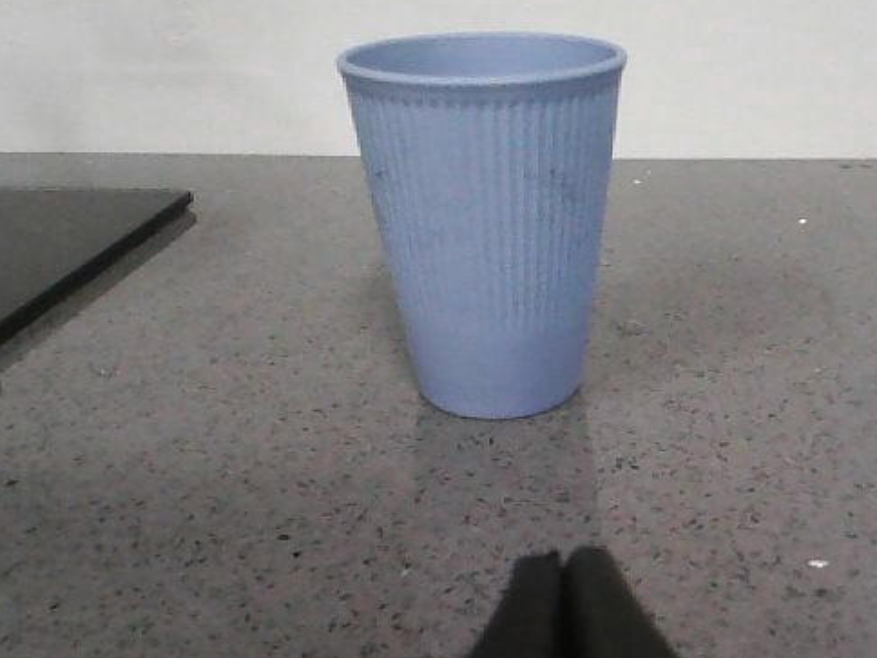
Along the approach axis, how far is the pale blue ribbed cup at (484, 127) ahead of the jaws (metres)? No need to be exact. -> About 0.14 metres
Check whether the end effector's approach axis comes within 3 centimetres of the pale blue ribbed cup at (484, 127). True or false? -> False
